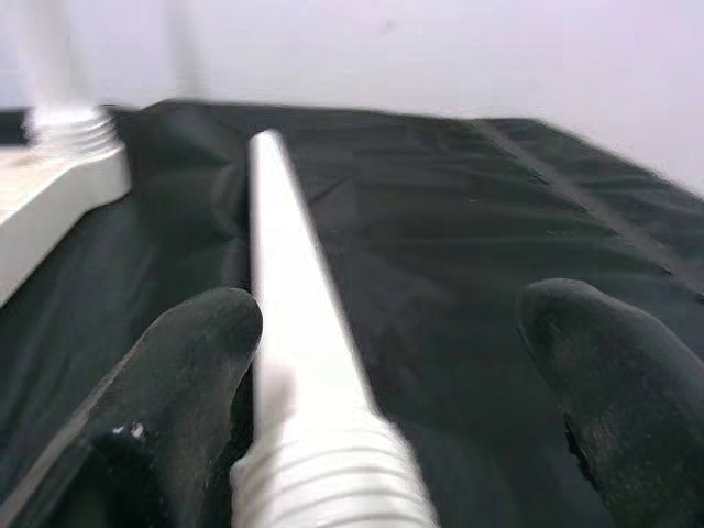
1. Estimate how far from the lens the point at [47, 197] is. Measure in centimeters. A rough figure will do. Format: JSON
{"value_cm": 25}
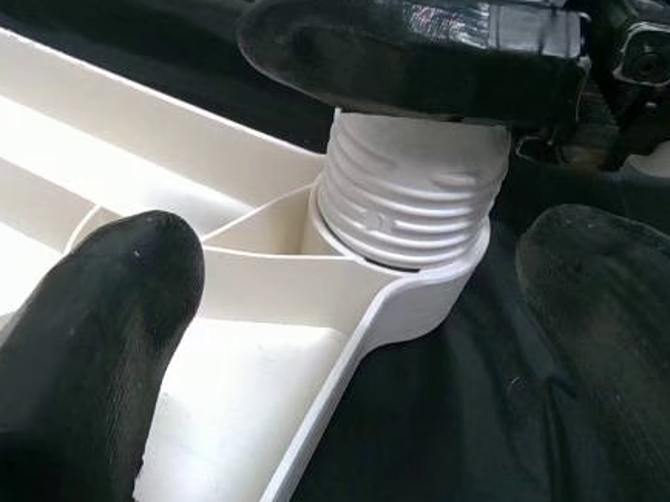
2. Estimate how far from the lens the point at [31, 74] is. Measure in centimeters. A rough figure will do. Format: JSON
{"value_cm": 25}
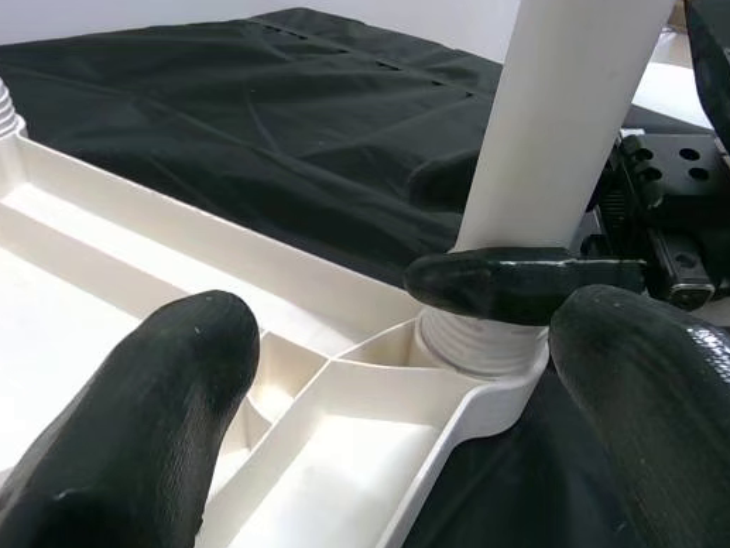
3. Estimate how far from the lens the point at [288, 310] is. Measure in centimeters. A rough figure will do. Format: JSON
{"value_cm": 28}
